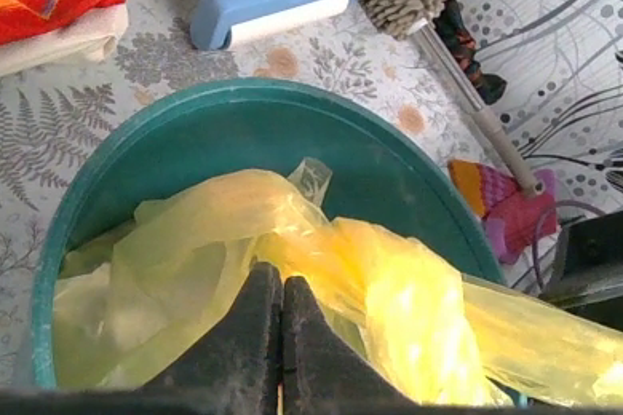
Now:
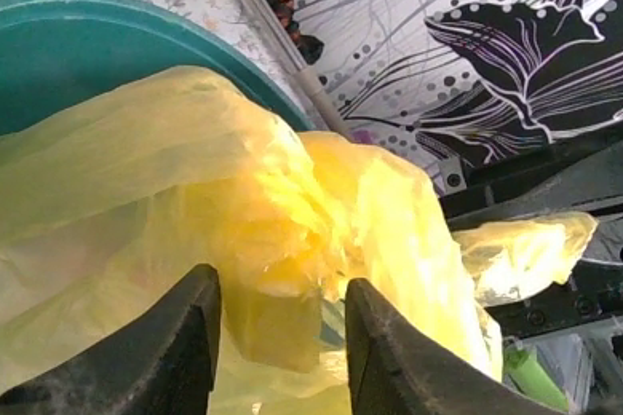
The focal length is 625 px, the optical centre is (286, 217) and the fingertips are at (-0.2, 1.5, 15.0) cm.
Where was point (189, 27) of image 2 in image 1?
[336, 101]
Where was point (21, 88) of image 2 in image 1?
[199, 155]
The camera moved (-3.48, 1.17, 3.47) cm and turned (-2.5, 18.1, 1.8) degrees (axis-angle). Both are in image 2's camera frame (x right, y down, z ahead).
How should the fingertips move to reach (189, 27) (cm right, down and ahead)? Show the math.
In image 1: (336, 101)
Lens distortion: small
Without the rotation = (336, 101) rotated by (2.5, -18.1, -1.8) degrees = (131, 70)
Parallax in x = 131 - 189 = -58 px
Pixels from centre = 131 - 286 = -155 px
Depth = (focal length × move right - pixels from centre × move ahead) / parallax = (625 × (-3.48) - (-155) × 3.47) / (-58) = (-2175 - (-537.85)) / (-58) = -1637.15 / (-58) = 28.2 cm
Right of the camera = (x - centre x) × depth / focal length = (189 - 286) × 28.2 / 625 = -4.4 cm
Down from the camera = (y - centre y) × depth / focal length = (27 - 217) × 28.2 / 625 = -8.6 cm
From the fingertips = (right, down, depth) - fingertips = (-4.4, -8.6, 28.2) - (-0.2, 1.5, 15.0) = (-4.2, -10.1, 13.2) cm
Would closing now pinch that exact spot? no
